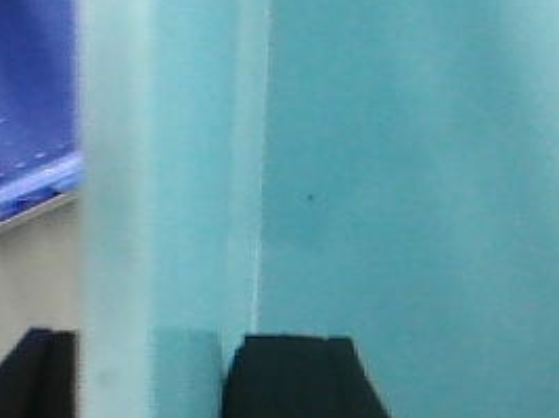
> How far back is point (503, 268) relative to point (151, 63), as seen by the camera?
It's 0.091 metres farther away.
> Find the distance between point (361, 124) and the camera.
0.180 metres, roughly.
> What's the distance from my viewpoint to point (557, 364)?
Roughly 0.179 metres.
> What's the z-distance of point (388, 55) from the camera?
That's 0.181 metres.
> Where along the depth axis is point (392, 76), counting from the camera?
It's about 0.181 metres away.
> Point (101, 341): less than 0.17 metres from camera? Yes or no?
yes
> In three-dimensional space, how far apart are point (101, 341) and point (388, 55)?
Around 0.111 metres, point to point.
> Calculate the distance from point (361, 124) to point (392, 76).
Best guess: 0.010 metres.
